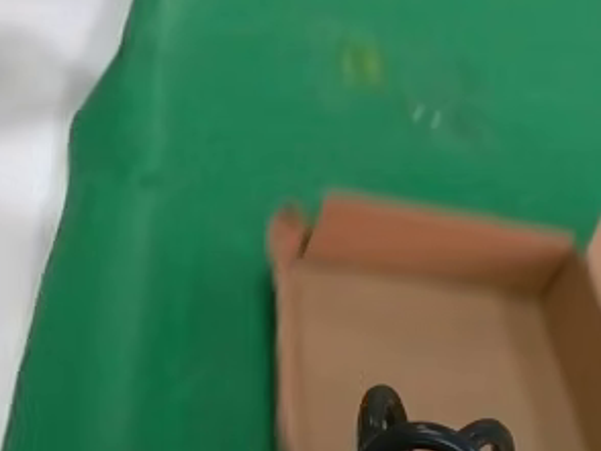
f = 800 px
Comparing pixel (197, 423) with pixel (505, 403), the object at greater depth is pixel (505, 403).
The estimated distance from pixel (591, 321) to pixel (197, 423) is 251 mm.
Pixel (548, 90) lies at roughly 742 mm from the camera.
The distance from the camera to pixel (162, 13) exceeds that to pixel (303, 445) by 185 mm.
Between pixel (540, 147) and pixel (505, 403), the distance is 277 mm.
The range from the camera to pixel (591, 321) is 487 mm.
